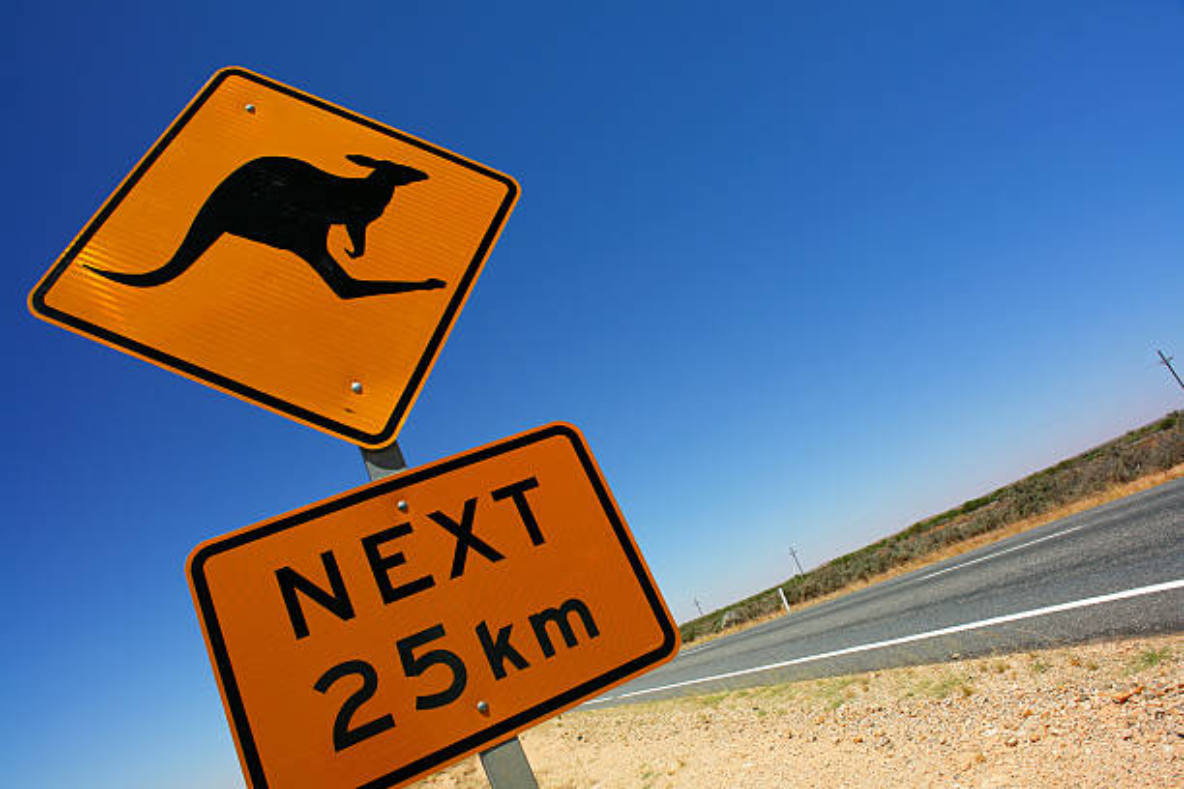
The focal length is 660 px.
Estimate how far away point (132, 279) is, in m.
1.315
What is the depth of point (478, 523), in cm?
124.5
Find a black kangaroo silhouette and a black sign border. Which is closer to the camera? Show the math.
Black kangaroo silhouette: at (293, 219), depth ≈ 141.9 cm
Black sign border: at (227, 381), depth ≈ 128.7 cm
Depths: 128.7 < 141.9
Closer: black sign border
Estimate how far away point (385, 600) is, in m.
1.144
